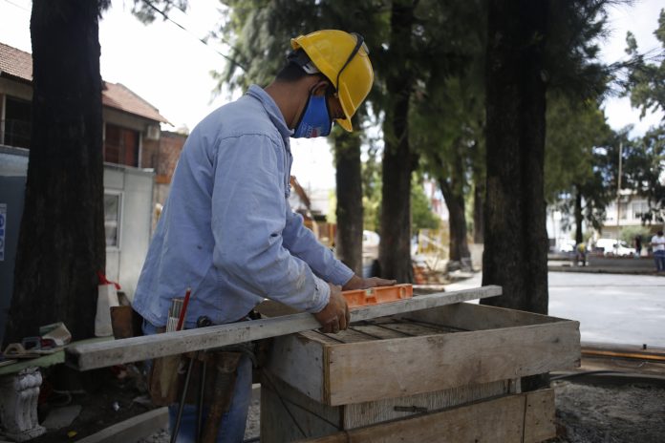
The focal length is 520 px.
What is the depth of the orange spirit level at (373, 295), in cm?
235.2
